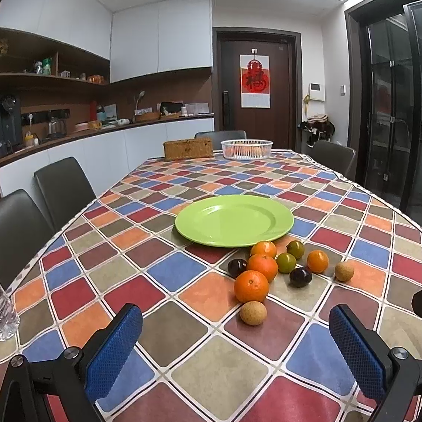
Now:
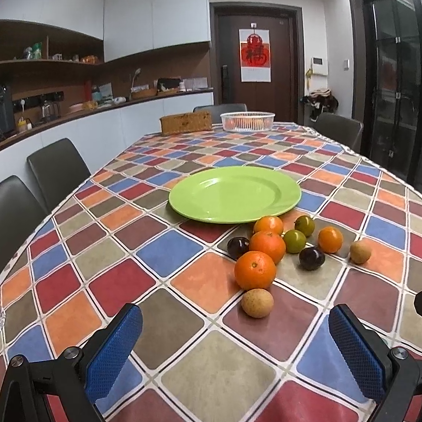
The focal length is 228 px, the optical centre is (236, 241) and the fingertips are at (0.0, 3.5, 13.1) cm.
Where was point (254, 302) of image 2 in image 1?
[250, 313]
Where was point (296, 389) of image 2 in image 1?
[285, 383]
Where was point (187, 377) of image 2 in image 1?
[193, 373]
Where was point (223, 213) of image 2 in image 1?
[224, 237]
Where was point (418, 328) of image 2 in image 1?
[395, 336]
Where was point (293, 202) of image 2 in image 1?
[286, 228]
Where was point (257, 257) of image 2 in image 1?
[253, 275]
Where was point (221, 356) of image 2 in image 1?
[222, 356]
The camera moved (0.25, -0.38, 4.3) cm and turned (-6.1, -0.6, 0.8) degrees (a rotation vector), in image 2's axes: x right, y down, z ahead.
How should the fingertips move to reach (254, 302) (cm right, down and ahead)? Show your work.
Match in image 1: (250, 313)
Lens distortion: small
Without the rotation = (250, 313) rotated by (6.1, 0.6, -0.8) degrees = (253, 287)
Parallax in y = 287 - 302 = -15 px
Pixels from centre = 287 - 241 = 46 px
Depth = (focal length * move down - pixels from centre * move ahead) / parallax = (228 * (-0.38) - 46 * 4.3) / (-15) = (-86.64 - 197.8) / (-15) = -284.44 / (-15) = 19.0 cm
Right of the camera: about 1.6 cm
Down from the camera: about 5.3 cm
Offset = (right, down, depth) - fingertips = (1.6, 5.3, 19.0) - (0.0, 3.5, 13.1) = (1.6, 1.8, 5.9) cm
Between the fingers? no
